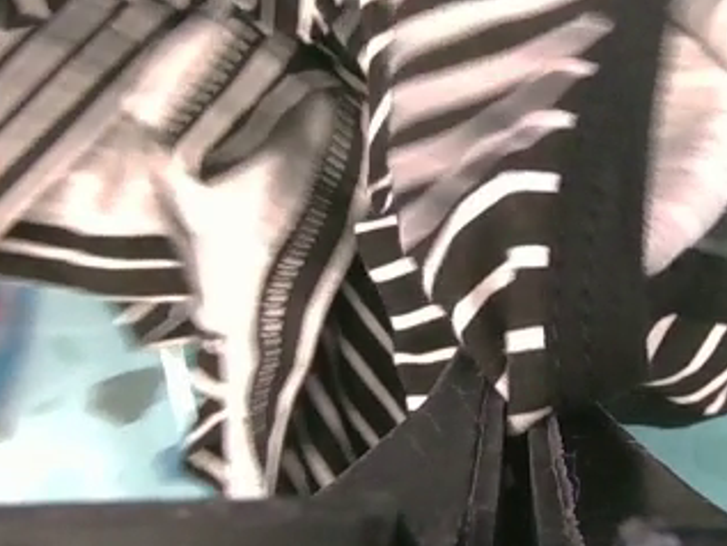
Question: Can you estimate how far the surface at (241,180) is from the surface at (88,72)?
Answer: ~4.4 cm.

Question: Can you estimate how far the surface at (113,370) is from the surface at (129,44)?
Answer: ~10.4 cm.

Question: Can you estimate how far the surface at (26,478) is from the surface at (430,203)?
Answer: ~22.1 cm.

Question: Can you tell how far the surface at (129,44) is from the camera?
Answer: ~21.9 cm.

